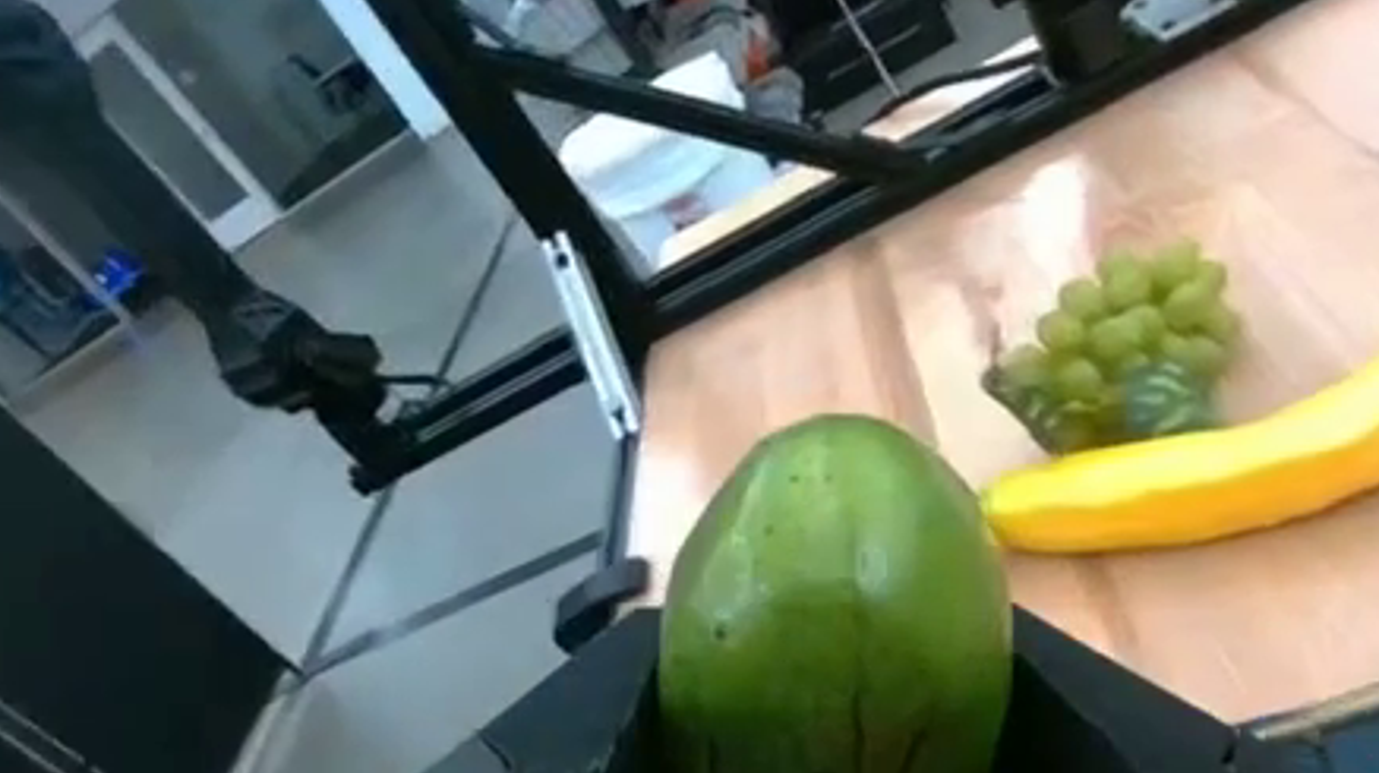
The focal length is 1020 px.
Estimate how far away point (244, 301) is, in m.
0.75
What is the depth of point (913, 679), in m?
0.08
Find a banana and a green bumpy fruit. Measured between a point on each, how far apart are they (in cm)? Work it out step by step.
Banana: pixel (1203, 484), depth ≈ 35.3 cm
Green bumpy fruit: pixel (840, 604), depth ≈ 7.6 cm
Difference in the image plane ≈ 16.1 cm
Depth difference = 35.3 − 7.6 = 27.7 cm
Distance = √(difference in the image plane² + depth difference²) = √(16.1² + 27.7²) = 32.0 cm
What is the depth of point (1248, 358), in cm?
42.4
